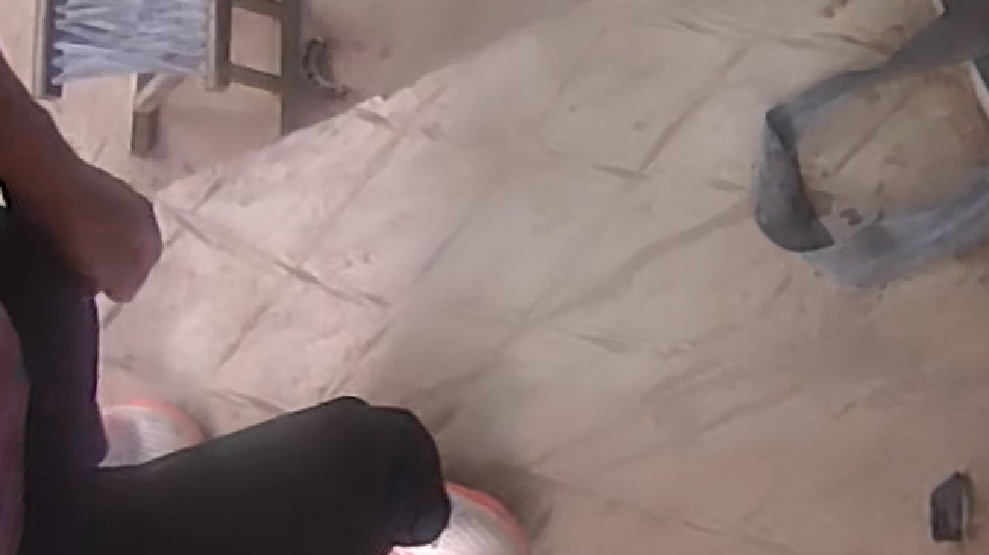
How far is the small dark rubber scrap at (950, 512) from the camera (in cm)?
109.8
